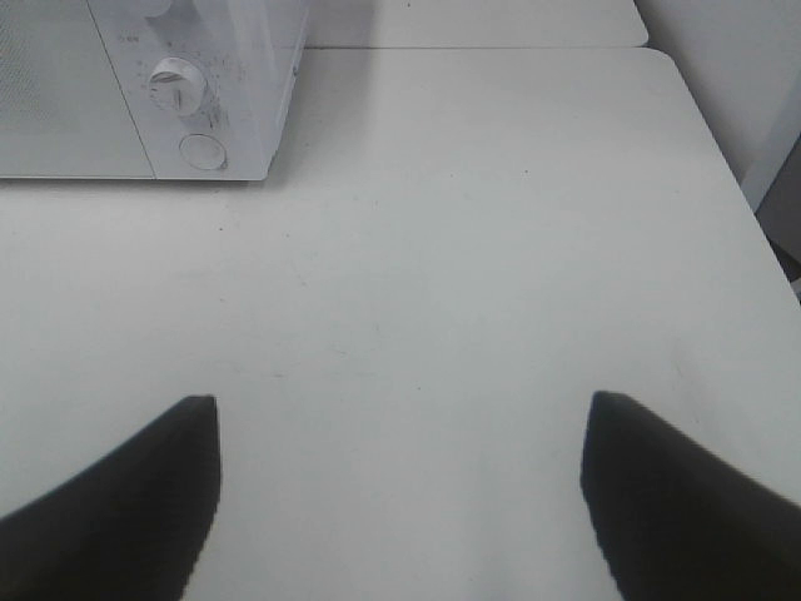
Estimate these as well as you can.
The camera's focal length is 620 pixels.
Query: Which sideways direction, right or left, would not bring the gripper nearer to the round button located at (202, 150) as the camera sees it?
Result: right
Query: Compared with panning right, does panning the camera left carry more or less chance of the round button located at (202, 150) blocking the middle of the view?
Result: more
